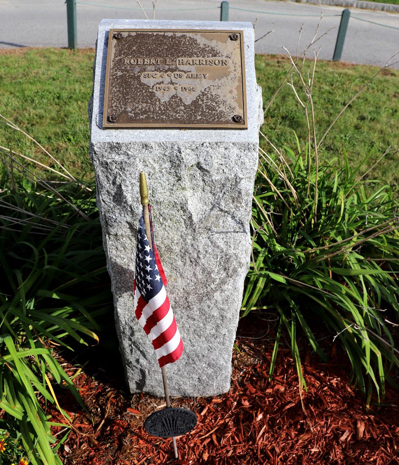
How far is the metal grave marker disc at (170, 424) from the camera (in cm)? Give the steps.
Opposite edges: (144, 422), (196, 421)
True size ≈ 27.0 cm
Apparent size = √((196 − 144)² + (422 − 421)²) = 52 px
Focal length ≈ 450 px
Distance = focal length × true size / apparent size = 450 × 27.0 / 52 = 233.7 cm
